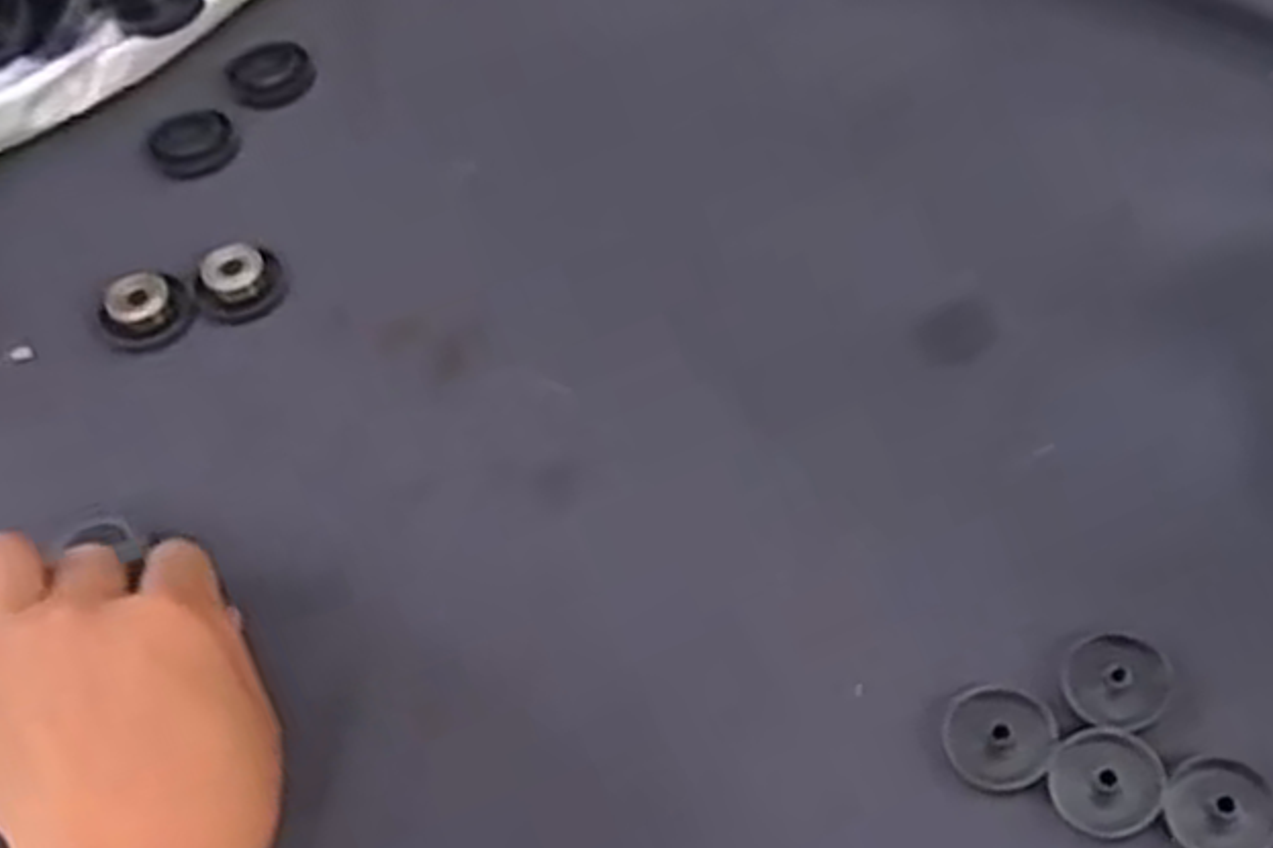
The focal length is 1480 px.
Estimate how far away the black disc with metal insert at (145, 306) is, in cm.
53.1
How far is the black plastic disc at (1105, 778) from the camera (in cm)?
43.5
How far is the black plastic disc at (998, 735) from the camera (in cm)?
44.4
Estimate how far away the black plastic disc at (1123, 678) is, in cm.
44.9
